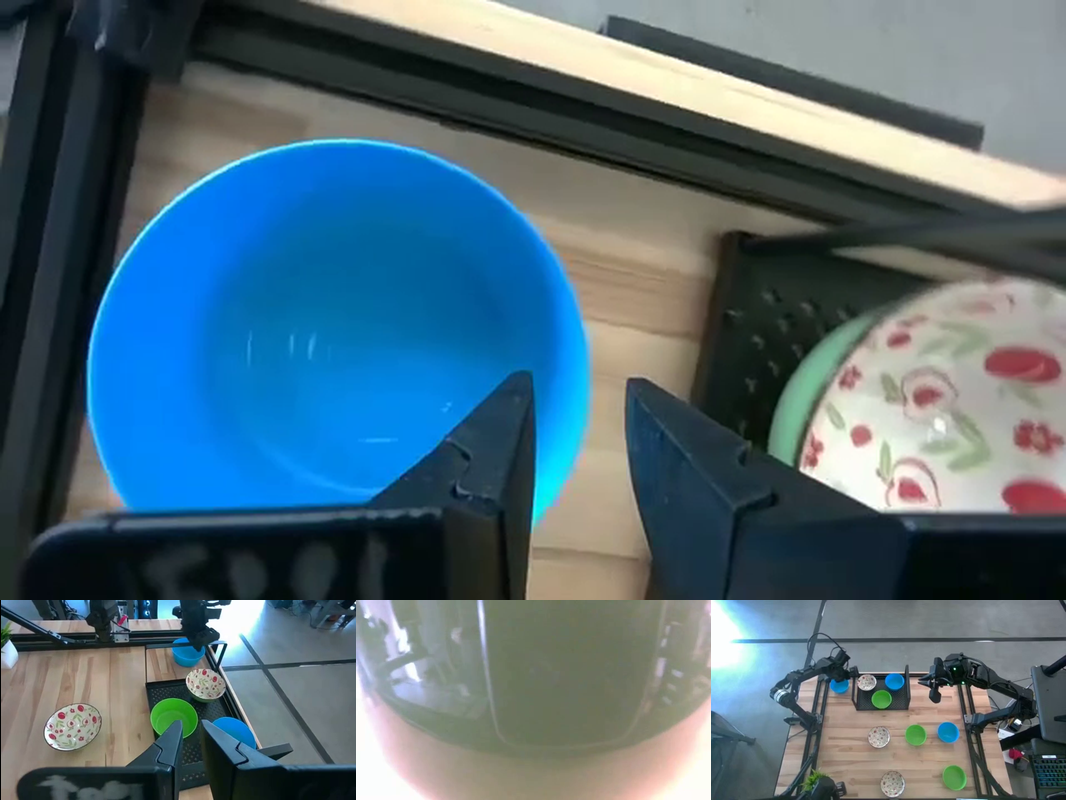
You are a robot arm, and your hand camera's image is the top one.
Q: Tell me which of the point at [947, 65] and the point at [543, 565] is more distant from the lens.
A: The point at [947, 65]
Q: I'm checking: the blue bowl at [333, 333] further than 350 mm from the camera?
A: No
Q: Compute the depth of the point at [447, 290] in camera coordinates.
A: 170 mm
